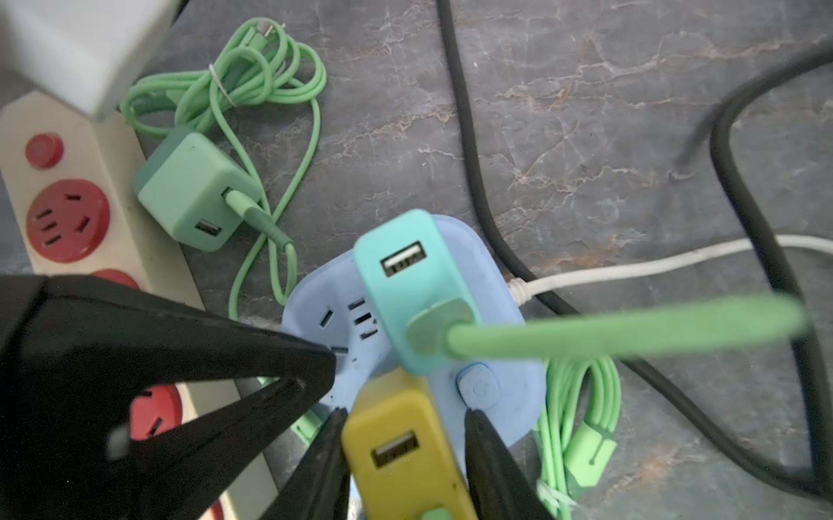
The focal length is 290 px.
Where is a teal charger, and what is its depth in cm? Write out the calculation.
Position in the image: (409, 271)
Opposite edges: (378, 312), (460, 271)
Size in pixels = sqrt((460 - 378)^2 + (312 - 271)^2) = 92 px
True size: about 2.5 cm
Depth = focal length * true size / size in pixels = 290 * 2.5 / 92 = 7.9 cm
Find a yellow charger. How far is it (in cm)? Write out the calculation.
Position in the image: (395, 441)
Opposite edges: (353, 475), (448, 440)
Size in pixels = sqrt((448 - 353)^2 + (475 - 440)^2) = 101 px
True size: about 2.5 cm
Depth = focal length * true size / size in pixels = 290 * 2.5 / 101 = 7.2 cm
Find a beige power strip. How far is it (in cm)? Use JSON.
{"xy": [93, 152], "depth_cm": 13.8}
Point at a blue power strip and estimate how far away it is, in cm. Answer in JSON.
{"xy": [331, 315], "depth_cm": 12.5}
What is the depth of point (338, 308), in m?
0.12
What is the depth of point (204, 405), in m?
0.13
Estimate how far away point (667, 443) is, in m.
0.14
